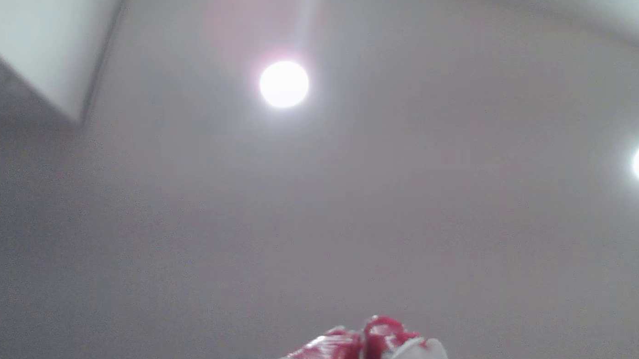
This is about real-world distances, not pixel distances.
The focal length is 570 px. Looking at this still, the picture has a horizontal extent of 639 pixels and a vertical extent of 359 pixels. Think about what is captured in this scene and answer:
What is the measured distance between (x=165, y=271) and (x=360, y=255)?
14.39 inches

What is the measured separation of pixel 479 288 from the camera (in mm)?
1039

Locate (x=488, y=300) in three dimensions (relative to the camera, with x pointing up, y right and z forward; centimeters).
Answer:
(-23.0, 32.7, 103.4)

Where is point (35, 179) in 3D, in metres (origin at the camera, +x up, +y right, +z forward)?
(0.011, -0.586, 1.037)

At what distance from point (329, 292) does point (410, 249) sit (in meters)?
0.173

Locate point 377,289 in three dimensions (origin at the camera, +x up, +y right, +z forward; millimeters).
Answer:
(-202, 107, 1024)

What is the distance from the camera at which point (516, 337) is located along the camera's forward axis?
39.99 inches

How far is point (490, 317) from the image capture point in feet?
3.360

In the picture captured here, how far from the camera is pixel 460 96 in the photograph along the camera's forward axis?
1150mm

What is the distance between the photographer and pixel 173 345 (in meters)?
0.971

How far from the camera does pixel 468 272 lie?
41.17 inches

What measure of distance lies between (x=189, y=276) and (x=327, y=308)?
0.261 m

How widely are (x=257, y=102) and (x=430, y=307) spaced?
1.703ft

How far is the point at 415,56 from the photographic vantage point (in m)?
1.167

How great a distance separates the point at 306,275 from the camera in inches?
40.27

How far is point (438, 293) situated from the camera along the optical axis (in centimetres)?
103.0
